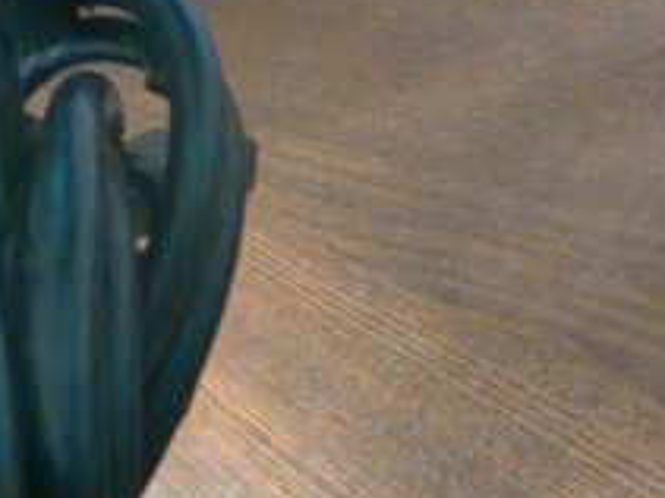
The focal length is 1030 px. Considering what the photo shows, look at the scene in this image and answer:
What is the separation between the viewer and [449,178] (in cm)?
33.7

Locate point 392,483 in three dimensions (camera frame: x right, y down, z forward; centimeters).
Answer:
(1.5, 6.2, 27.8)

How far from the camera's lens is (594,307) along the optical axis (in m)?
0.28

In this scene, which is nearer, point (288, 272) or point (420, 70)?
point (288, 272)

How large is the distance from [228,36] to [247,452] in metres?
0.22

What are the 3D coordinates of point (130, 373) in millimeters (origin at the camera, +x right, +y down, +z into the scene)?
(-17, 11, 88)

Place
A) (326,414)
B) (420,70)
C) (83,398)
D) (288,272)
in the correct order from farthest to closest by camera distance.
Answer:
(420,70), (288,272), (326,414), (83,398)

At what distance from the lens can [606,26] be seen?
1.118ft

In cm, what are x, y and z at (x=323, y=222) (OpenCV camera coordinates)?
(-0.5, -0.9, 35.6)

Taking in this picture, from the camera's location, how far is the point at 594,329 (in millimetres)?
277

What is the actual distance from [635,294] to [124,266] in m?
0.21

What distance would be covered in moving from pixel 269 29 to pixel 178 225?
1.193 feet

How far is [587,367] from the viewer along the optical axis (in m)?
0.27

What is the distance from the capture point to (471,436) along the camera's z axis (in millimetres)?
275

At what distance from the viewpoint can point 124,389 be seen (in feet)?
0.28

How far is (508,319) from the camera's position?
0.960ft

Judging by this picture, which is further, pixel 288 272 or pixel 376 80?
pixel 376 80

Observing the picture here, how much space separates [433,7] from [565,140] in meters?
0.10

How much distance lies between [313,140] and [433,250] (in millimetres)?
83

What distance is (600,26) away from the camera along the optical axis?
342mm

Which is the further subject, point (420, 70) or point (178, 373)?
point (420, 70)

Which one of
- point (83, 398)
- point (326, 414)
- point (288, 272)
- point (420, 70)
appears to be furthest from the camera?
point (420, 70)
